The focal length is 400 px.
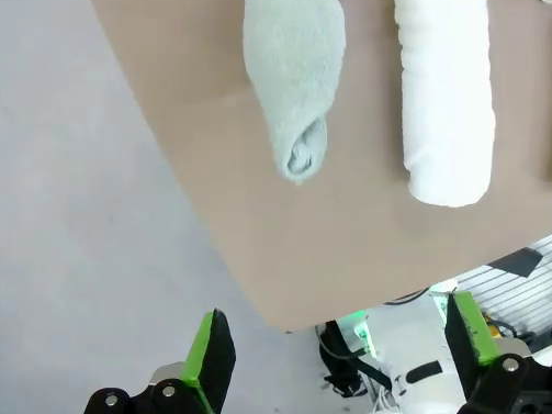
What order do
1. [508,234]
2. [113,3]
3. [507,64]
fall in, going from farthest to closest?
1. [508,234]
2. [507,64]
3. [113,3]

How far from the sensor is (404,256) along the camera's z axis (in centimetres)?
50.1

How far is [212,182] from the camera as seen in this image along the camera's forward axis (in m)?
0.390

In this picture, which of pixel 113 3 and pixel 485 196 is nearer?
pixel 113 3

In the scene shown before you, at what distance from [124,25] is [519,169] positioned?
50.7 centimetres

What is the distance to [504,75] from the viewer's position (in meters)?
0.399

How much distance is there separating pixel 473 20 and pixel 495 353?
0.306 meters

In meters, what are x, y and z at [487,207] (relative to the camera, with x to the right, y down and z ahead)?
(0.290, 0.000, 0.495)

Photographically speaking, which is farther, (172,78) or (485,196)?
(485,196)

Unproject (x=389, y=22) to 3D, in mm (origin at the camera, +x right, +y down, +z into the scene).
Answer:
(108, -179, 347)

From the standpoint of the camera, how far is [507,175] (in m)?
0.475

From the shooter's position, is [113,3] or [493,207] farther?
[493,207]

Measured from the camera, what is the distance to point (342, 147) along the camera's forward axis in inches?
15.86

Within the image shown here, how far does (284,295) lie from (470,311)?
1.234 ft

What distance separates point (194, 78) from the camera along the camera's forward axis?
1.105 ft

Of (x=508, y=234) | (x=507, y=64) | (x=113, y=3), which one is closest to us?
(x=113, y=3)

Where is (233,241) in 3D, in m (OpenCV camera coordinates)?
(-0.047, 0.037, 0.429)

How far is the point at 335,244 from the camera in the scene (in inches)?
18.25

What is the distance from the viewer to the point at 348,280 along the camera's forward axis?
499 mm

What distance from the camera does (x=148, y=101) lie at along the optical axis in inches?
13.29

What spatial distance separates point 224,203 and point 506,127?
1.171ft

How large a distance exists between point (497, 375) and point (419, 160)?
30.5cm

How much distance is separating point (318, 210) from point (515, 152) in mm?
282
